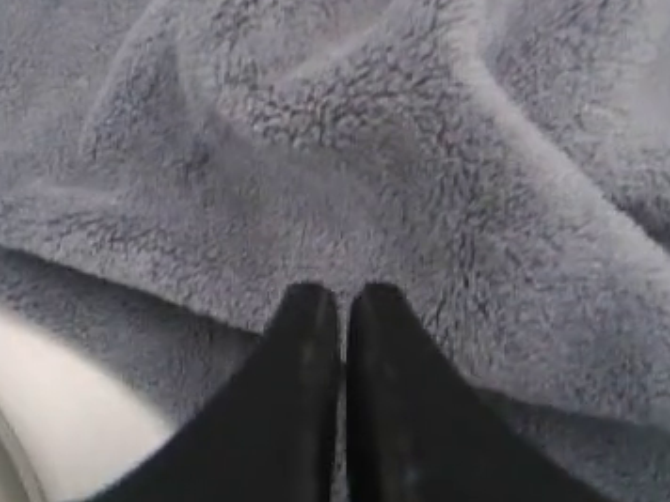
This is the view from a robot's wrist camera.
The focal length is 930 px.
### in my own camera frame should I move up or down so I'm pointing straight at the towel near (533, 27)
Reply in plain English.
To face the towel head-on, the arm should shift in its camera frame up.

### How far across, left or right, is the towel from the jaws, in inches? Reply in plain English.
To line the gripper up with the towel, it needs to move 1.4 in to the right.

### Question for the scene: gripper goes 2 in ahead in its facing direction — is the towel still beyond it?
yes

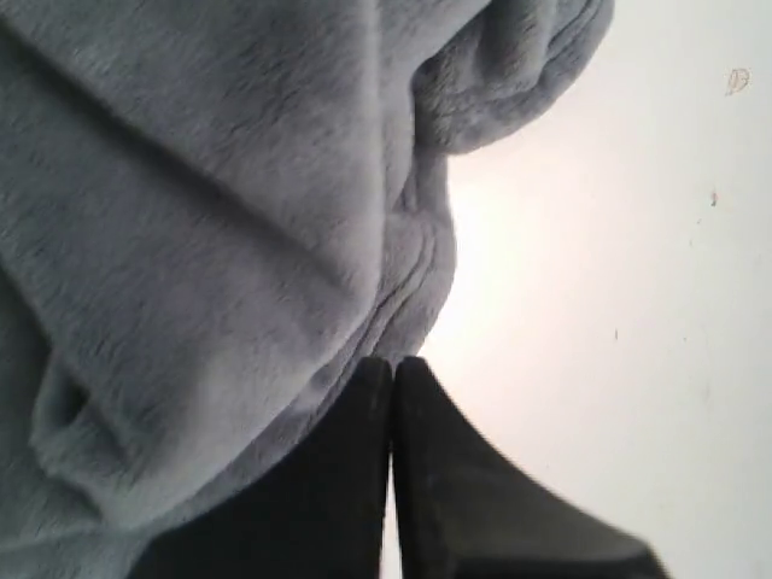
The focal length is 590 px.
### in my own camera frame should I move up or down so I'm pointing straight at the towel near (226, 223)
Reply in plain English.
To face the towel head-on, the arm should shift in its camera frame up.

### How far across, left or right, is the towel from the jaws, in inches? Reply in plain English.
To line the gripper up with the towel, it needs to move 1.9 in to the left.

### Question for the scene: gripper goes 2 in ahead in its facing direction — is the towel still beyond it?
yes

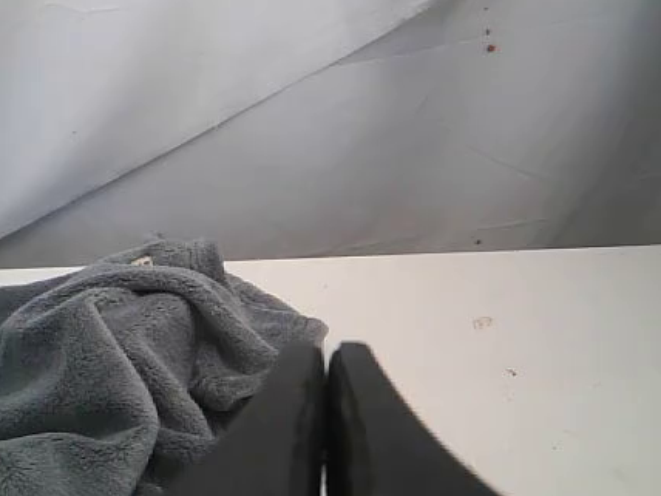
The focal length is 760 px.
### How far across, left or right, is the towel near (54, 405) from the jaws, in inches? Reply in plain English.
To line the gripper up with the towel near (54, 405), it needs to move 5.5 in to the left.

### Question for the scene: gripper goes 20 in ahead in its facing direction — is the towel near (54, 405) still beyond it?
no

